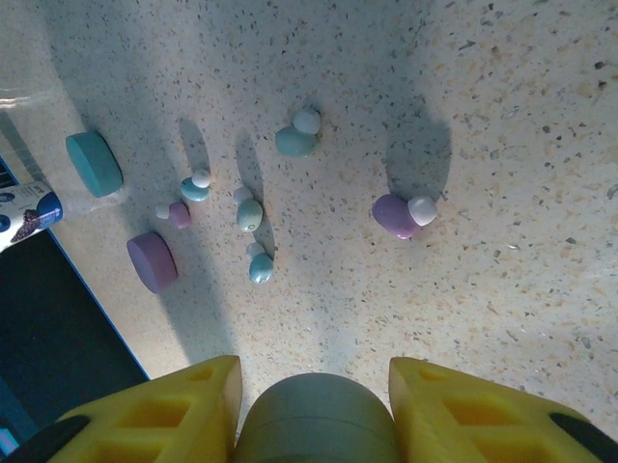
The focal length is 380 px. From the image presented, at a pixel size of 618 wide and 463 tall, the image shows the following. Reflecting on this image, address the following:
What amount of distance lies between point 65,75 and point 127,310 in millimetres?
343

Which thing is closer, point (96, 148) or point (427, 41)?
point (427, 41)

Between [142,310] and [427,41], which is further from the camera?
[142,310]

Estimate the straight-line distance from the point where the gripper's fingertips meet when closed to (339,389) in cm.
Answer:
0.7

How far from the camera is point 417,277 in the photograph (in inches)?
7.13

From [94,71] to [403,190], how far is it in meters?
0.274

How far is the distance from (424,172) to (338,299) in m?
0.102

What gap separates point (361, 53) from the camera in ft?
0.488

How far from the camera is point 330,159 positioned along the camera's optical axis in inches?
7.21

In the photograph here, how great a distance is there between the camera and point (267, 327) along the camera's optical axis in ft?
0.986

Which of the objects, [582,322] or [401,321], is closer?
[582,322]

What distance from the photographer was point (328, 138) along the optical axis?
0.178 meters

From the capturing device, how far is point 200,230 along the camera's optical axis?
30.1cm

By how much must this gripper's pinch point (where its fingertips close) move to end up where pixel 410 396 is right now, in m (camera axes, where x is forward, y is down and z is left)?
(-0.020, -0.003, -0.018)

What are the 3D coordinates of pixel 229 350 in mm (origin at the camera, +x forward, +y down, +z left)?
(375, 115, 81)

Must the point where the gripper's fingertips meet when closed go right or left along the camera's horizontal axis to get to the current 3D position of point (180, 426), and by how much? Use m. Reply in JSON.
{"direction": "left", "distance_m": 0.022}

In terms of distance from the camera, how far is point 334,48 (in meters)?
0.156

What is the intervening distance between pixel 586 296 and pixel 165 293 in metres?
0.389

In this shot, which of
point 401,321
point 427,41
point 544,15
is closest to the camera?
point 544,15

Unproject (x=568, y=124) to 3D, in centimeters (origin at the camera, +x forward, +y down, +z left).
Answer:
(11.6, -3.4, -8.0)

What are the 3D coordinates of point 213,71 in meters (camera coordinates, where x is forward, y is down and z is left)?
(0.208, -0.091, 0.053)

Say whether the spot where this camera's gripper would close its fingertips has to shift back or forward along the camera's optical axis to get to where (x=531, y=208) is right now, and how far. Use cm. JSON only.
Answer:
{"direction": "forward", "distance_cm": 4.1}

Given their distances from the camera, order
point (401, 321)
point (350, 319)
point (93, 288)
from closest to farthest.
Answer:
point (401, 321) → point (350, 319) → point (93, 288)

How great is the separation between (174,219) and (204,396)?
0.792ft

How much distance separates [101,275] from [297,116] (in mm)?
515

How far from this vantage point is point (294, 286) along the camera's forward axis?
251 millimetres

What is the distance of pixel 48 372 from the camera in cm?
65.7
